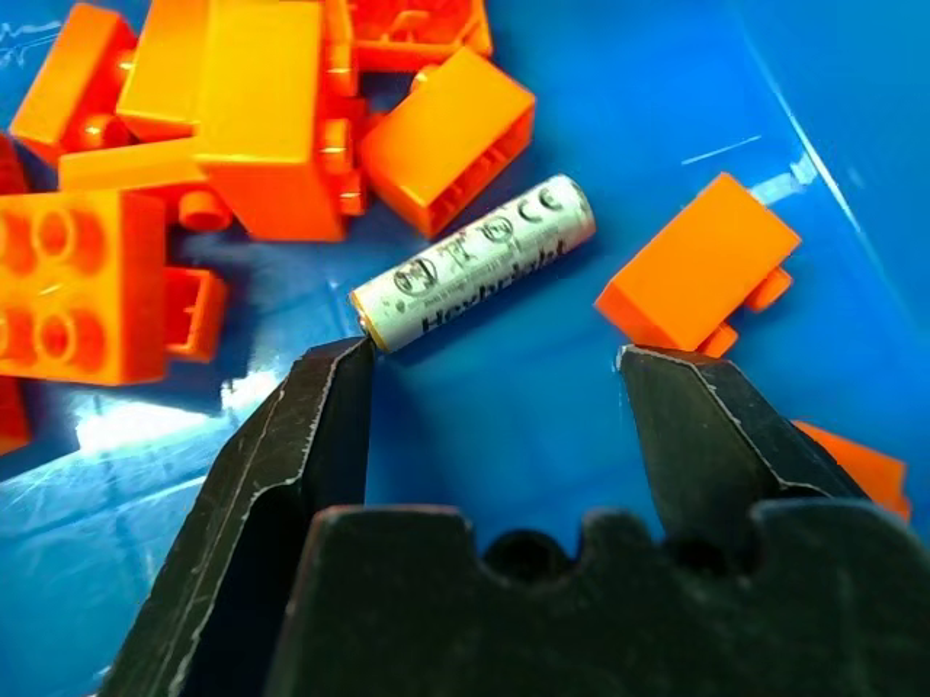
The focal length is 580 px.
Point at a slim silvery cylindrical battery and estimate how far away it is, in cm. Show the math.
Pixel: (475, 263)
Edge pixels: (362, 327), (586, 200)
Apparent span = √((586 - 362)² + (327 - 200)²) = 257 px
Physical span ≈ 4.6 cm
Depth = focal length × physical span / apparent span = 580 × 4.6 / 257 = 10.4 cm
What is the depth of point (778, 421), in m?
0.07
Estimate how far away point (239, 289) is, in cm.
10.9
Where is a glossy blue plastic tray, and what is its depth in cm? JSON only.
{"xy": [814, 89], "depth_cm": 11.7}
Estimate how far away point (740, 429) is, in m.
0.07
